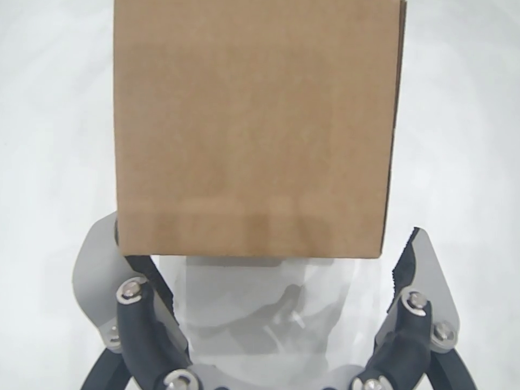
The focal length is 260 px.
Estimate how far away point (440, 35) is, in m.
0.23
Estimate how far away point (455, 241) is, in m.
0.17
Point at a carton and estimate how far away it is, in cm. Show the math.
Location: (255, 78)
Edges: (114, 91), (397, 95)
Apparent span = √((397 - 114)² + (95 - 91)²) = 283 px
Real span ≈ 7.8 cm
Depth = focal length × real span / apparent span = 260 × 7.8 / 283 = 7.2 cm
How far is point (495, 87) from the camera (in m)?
0.22
